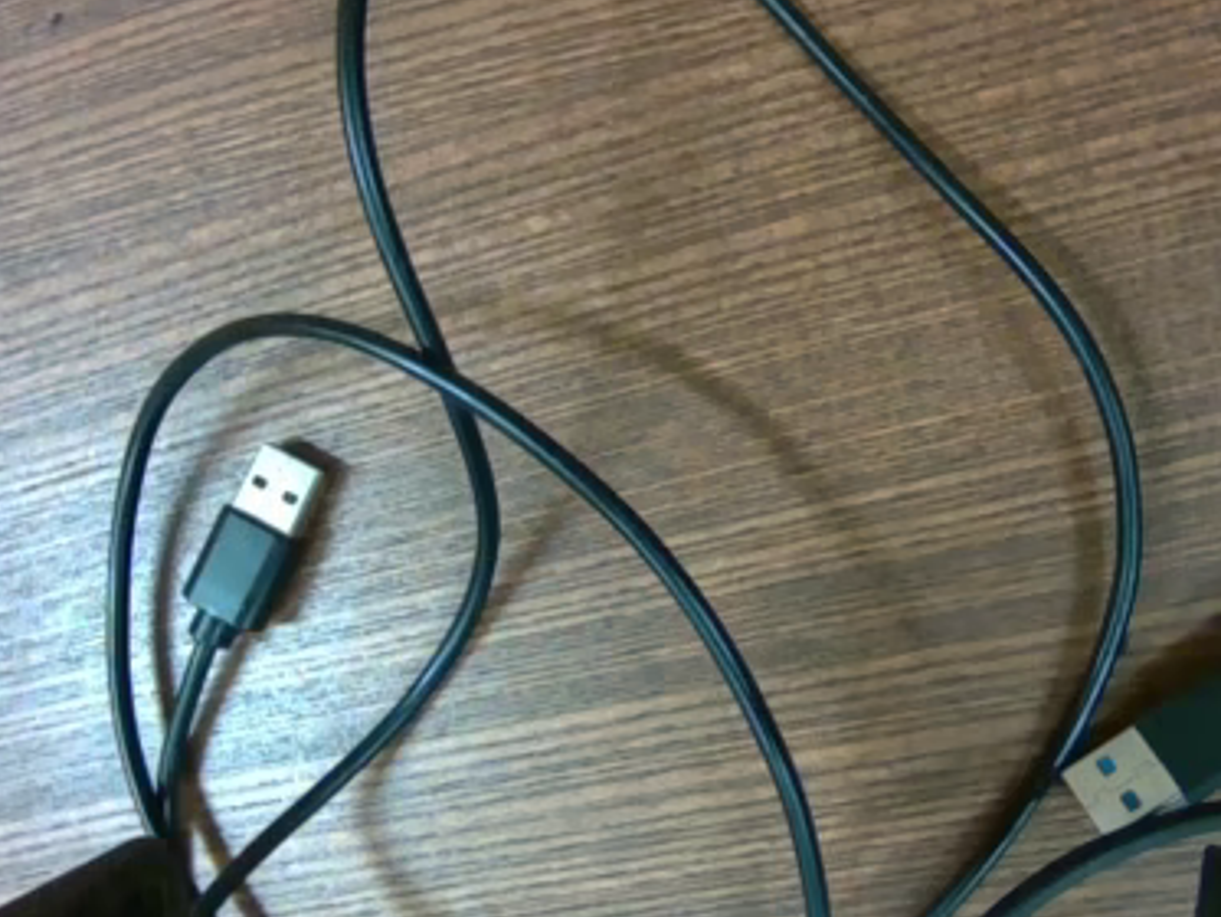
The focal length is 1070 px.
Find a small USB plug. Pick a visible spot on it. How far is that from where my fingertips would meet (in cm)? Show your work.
Where the fingertips would meet: pixel (704, 897), depth ≈ 9.5 cm
Small USB plug: pixel (247, 558), depth ≈ 17.8 cm
Ahead = object depth - fingertip depth = 17.8 - 9.5 = 8.3 cm
Right of the fingertips ≈ -7.7 cm
Down from the fingertips ≈ -2.6 cm
Total distance = √(ahead² + right² + down²) = √(8.3² + (-7.7)² + (-2.6)²) = 11.6 cm
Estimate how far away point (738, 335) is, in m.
0.17
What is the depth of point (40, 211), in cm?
18.8
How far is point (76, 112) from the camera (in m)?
0.19
